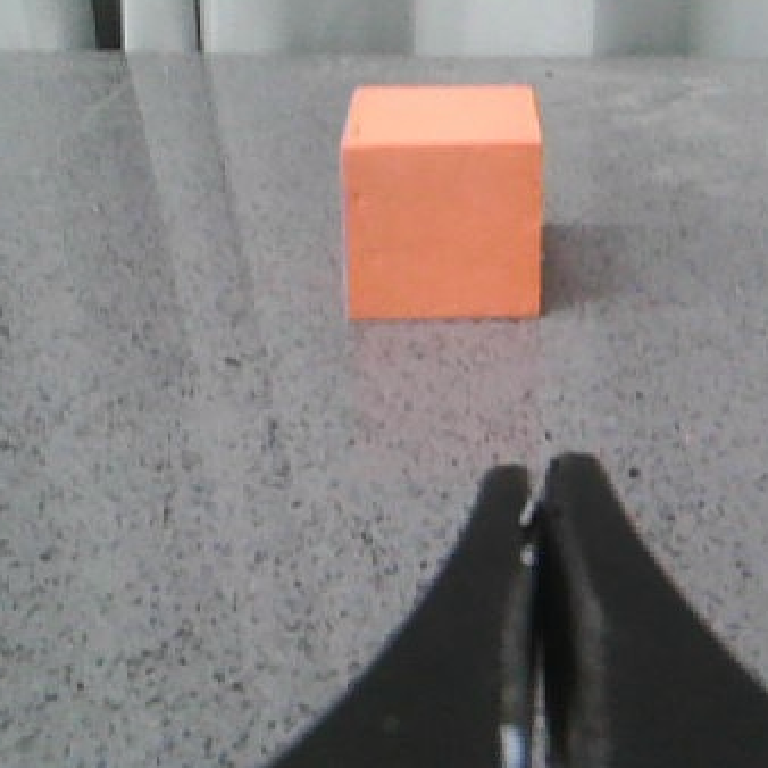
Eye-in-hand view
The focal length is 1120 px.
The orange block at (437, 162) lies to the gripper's left.
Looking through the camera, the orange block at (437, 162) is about 33 cm away.
